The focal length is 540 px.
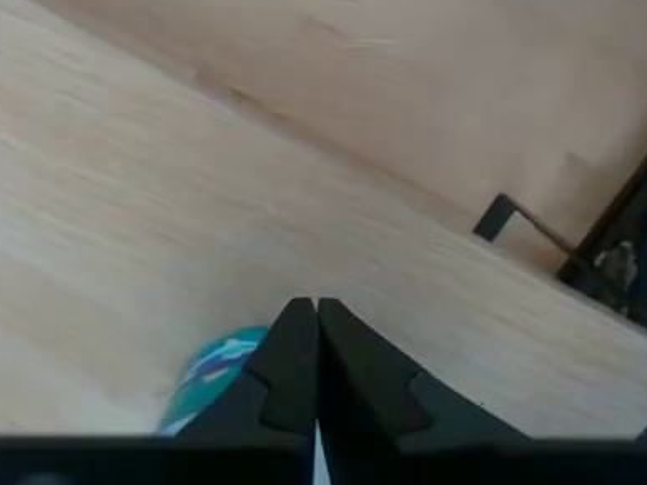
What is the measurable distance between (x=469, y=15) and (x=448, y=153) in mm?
64

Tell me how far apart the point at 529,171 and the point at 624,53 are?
6.5cm

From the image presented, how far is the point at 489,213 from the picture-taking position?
0.282m

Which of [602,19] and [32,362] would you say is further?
[602,19]

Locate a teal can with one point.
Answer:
(215, 377)

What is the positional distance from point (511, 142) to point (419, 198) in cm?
5.1

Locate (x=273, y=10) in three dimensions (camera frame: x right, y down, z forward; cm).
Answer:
(-2.4, -10.9, 24.8)

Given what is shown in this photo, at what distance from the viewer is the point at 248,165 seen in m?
0.125

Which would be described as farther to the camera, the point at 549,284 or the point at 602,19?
the point at 602,19

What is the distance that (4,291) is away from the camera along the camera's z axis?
13.7 cm

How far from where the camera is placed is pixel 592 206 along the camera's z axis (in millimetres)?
281

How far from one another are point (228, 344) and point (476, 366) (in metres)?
0.063

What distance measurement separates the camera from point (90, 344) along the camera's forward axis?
0.142 m

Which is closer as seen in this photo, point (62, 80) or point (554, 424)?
point (62, 80)

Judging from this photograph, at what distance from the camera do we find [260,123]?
0.406ft

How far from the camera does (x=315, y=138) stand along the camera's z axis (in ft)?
0.883

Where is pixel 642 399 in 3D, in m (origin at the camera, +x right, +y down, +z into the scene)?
(0.079, 0.039, 0.144)

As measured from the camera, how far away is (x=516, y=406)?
0.146 m
